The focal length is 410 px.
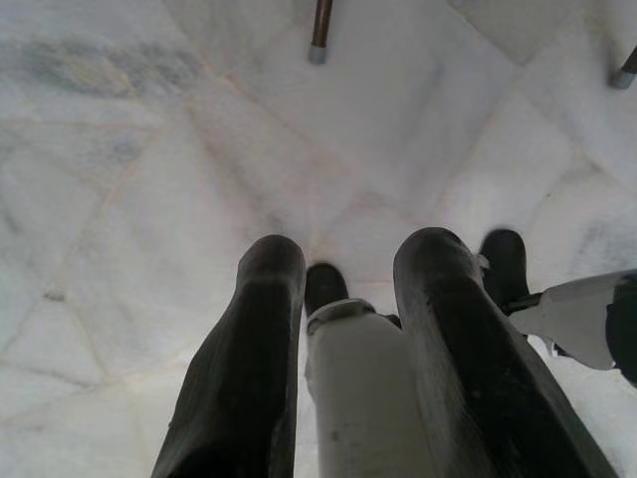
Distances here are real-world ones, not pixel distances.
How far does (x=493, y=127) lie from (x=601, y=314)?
327 millimetres

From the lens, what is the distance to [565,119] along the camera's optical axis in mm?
595

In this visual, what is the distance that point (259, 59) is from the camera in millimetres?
572

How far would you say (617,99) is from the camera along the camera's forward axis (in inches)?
23.41

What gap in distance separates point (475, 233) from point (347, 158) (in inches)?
8.89

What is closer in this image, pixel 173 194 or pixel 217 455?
pixel 217 455

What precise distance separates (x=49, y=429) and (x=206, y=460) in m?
0.710

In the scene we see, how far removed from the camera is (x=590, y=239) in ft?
2.023

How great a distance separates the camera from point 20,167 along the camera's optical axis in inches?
22.71

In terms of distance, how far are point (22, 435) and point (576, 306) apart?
786 millimetres

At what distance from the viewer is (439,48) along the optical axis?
22.83 inches

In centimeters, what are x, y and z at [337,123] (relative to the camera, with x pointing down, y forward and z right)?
(-16.9, 58.5, 2.4)

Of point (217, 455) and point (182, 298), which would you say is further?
point (182, 298)

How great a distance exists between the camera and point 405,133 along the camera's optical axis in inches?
23.22

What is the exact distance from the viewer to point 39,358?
60.0 cm

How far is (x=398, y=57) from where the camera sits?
57.9cm

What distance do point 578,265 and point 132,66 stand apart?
73.8cm

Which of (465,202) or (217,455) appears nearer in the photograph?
(217,455)

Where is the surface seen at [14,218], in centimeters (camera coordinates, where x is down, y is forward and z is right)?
(-3.0, 58.2, -45.4)

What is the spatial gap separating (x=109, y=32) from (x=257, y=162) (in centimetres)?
28.0

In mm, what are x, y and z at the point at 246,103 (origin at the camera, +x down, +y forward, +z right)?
(-198, 578, -109)
